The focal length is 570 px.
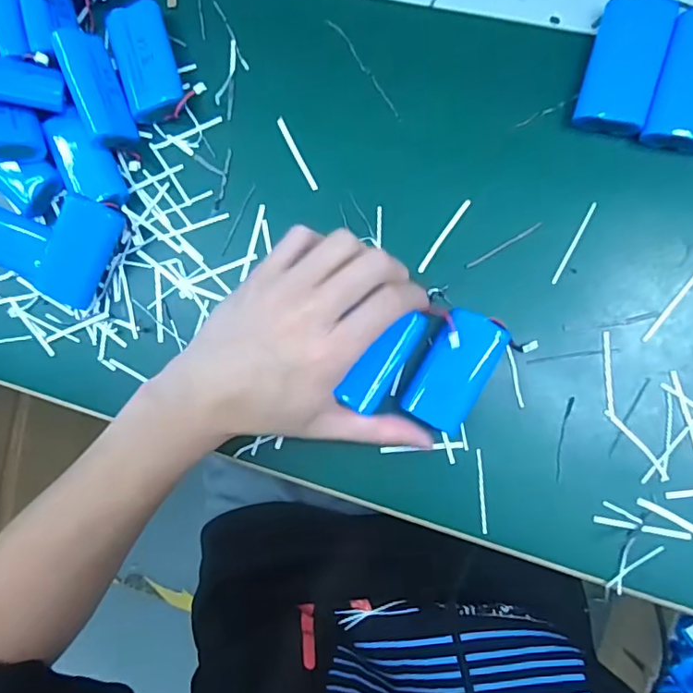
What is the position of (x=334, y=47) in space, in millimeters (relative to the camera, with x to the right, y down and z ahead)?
(-9, -184, 366)

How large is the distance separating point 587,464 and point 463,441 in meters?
0.070

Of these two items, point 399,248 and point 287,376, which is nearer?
point 287,376

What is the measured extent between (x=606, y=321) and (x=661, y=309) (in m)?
0.029

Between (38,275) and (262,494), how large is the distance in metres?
0.273

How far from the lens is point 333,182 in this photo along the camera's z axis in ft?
1.190

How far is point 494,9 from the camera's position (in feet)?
1.175

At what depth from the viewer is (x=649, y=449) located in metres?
0.335

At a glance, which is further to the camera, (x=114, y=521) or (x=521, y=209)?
(x=521, y=209)

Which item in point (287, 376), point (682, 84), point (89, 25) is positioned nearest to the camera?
point (287, 376)

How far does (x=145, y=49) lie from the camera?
358mm

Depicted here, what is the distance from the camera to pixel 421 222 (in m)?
0.356

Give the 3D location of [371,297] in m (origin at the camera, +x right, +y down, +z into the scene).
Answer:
(0.013, -0.025, 0.301)

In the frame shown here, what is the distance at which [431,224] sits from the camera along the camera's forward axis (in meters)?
0.355

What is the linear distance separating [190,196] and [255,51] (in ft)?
0.325

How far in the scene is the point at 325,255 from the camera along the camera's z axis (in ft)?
0.998

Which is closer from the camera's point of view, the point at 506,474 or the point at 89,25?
the point at 506,474

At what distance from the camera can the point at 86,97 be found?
344mm

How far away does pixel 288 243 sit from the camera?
0.321 metres

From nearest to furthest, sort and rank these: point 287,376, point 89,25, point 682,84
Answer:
1. point 287,376
2. point 682,84
3. point 89,25

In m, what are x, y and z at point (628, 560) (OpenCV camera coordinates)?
(0.161, 0.123, 0.331)

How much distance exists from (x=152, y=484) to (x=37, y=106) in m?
0.250

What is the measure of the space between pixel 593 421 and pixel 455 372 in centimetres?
8.3
